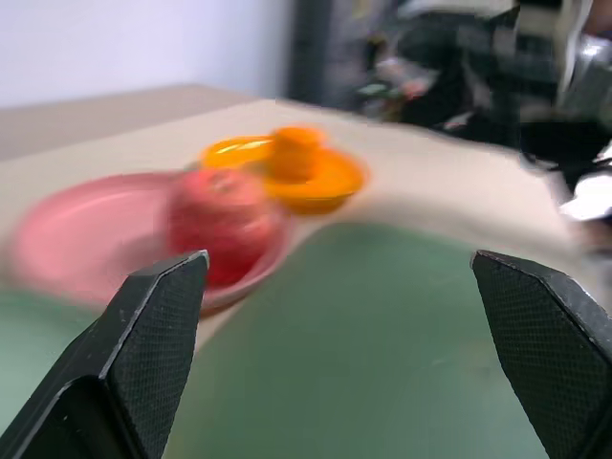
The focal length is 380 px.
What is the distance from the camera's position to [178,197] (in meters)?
0.25

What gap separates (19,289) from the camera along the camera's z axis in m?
0.22

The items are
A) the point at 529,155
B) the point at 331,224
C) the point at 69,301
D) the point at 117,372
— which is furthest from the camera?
the point at 331,224

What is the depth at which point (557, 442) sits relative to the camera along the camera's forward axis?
0.221 ft

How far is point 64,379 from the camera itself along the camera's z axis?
0.180 ft

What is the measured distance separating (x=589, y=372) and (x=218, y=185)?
0.23 m

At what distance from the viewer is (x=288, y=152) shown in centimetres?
42.8

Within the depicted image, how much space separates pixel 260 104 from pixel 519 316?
2.581ft

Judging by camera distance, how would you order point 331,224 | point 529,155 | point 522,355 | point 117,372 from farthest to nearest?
1. point 331,224
2. point 529,155
3. point 522,355
4. point 117,372

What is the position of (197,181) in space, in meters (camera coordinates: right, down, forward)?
(-0.072, -0.033, 0.251)

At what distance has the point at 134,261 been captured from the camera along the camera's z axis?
27.0 centimetres

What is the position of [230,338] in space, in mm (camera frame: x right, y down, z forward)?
(-44, 64, 223)

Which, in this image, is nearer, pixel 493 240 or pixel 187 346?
pixel 187 346

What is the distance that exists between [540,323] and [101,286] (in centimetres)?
24.4

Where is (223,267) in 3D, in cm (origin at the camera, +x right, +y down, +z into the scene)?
(-5.6, 2.4, 25.4)

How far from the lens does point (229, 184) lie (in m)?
0.26

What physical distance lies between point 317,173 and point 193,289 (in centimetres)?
38.5

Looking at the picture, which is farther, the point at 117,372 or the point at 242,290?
the point at 242,290

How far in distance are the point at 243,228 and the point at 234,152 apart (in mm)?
256

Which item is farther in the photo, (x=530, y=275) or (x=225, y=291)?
(x=225, y=291)

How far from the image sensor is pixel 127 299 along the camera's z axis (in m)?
0.07

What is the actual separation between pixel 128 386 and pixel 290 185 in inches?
15.07

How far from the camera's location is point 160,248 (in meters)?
0.29
